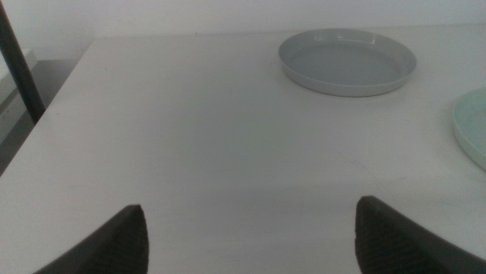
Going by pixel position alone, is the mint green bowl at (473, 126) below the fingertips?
No.
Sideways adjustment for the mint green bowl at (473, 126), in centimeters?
Estimate: 24.5 cm right.
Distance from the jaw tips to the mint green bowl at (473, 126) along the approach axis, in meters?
Around 0.251 m forward.
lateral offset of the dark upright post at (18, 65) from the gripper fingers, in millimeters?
245 mm left or so.
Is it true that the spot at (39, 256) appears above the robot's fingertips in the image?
No.
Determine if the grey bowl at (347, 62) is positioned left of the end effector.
no
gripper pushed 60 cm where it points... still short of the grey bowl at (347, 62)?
no
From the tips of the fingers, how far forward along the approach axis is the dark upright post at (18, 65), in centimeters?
About 27.4 cm.
